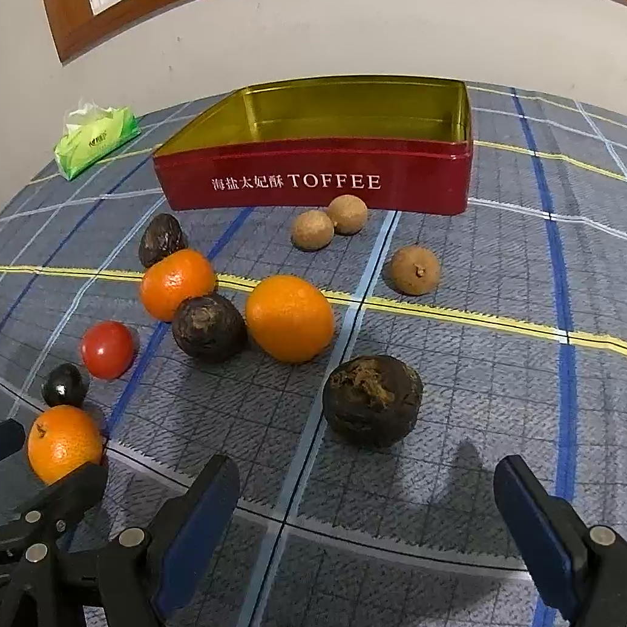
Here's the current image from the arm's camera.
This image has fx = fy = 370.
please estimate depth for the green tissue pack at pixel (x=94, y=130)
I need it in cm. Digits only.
35.5

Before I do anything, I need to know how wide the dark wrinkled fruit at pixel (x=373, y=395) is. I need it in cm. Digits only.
3.6

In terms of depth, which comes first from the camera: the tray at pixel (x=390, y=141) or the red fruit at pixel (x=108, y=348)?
red fruit

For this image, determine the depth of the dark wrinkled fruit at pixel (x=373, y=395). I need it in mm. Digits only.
128

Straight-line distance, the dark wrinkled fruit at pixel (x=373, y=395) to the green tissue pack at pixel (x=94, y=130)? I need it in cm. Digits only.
57.3

